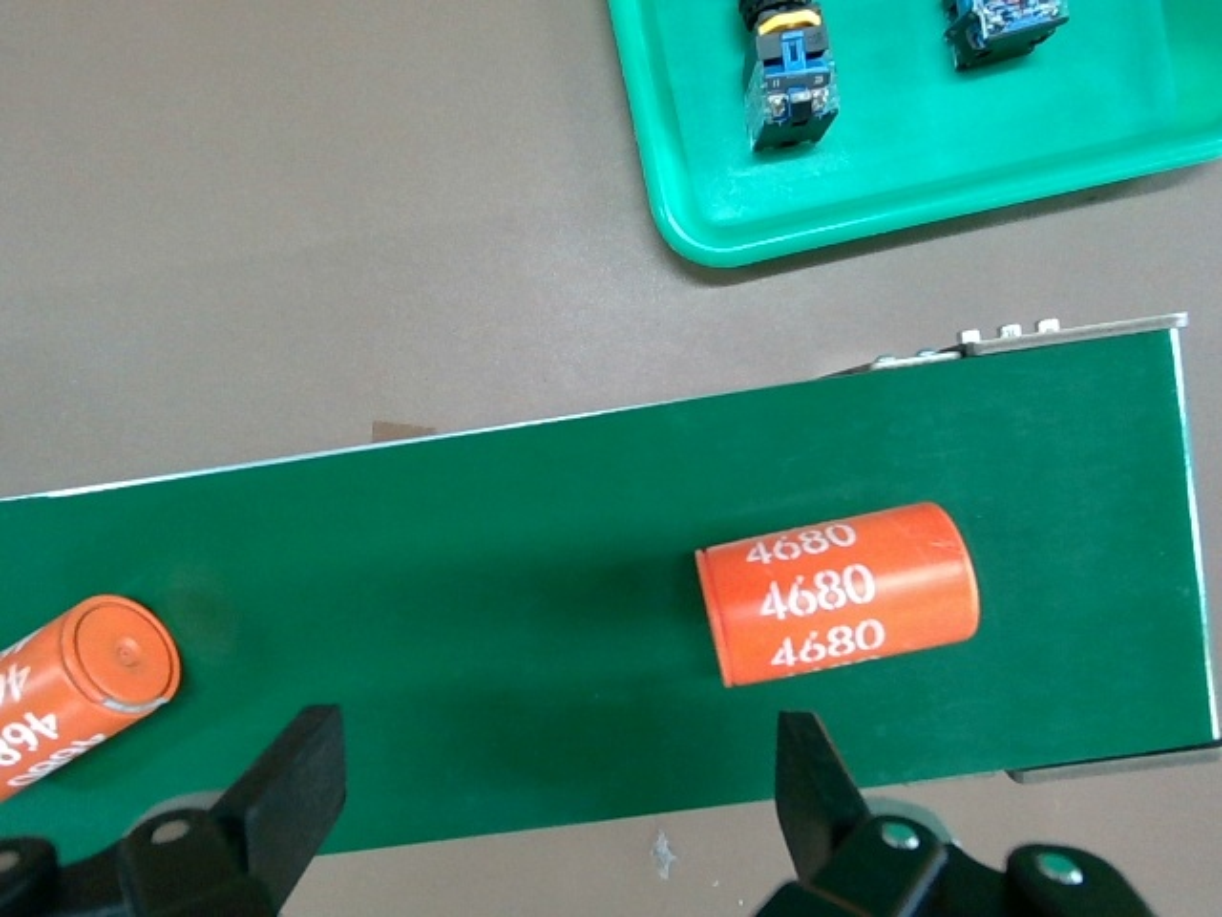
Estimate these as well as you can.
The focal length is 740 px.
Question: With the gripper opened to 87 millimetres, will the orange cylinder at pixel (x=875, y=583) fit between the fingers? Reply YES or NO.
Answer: YES

